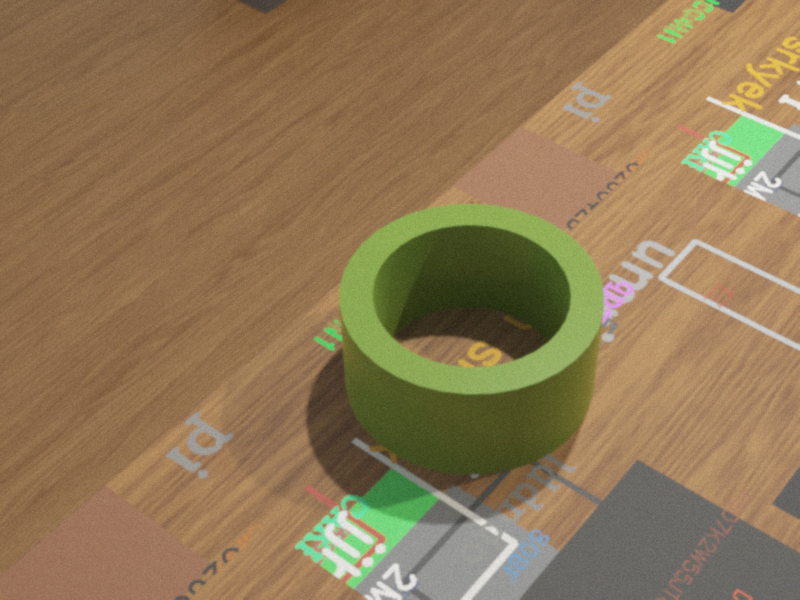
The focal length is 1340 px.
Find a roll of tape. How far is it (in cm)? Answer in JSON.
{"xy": [476, 275], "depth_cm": 55.9}
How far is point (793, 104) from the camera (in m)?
0.665
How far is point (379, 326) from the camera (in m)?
0.501
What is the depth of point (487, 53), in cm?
216.6
